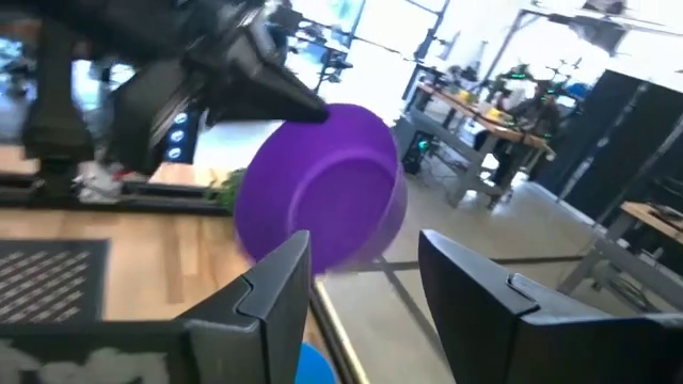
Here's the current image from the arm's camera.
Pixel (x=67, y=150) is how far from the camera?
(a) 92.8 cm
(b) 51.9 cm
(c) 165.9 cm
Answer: b
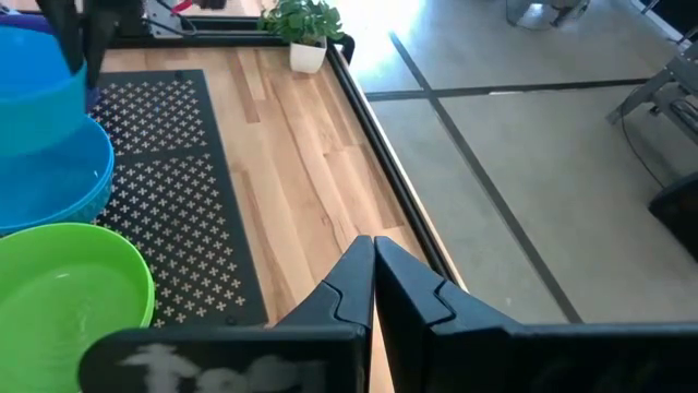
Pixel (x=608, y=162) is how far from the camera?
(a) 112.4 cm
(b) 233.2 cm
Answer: b
